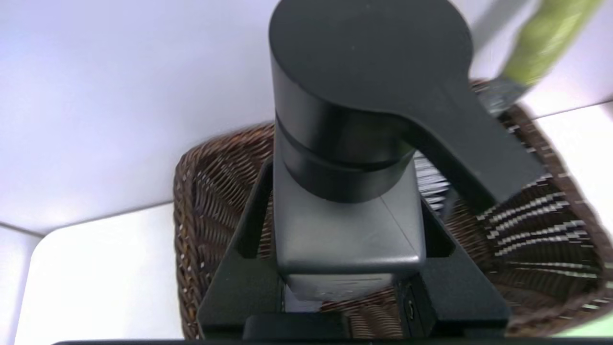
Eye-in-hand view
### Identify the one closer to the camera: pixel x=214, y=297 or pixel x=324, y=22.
pixel x=324, y=22

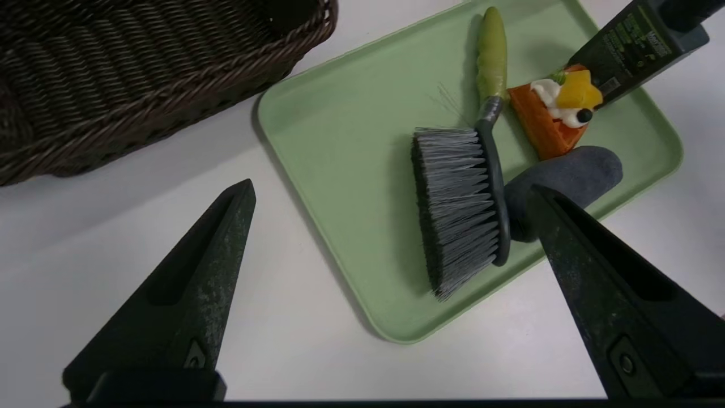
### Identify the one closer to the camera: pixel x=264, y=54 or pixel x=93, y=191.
pixel x=264, y=54

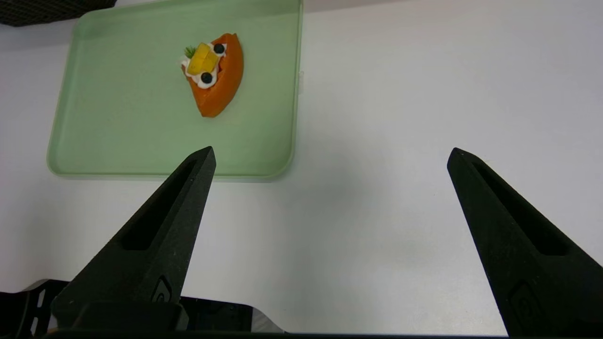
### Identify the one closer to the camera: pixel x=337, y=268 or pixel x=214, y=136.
pixel x=337, y=268

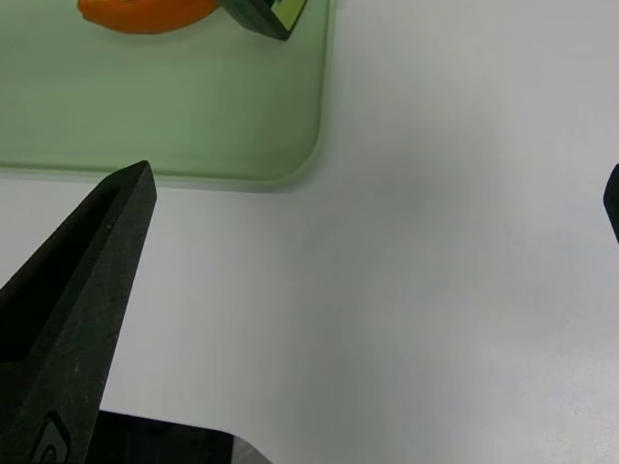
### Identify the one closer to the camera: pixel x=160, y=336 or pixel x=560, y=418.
pixel x=560, y=418

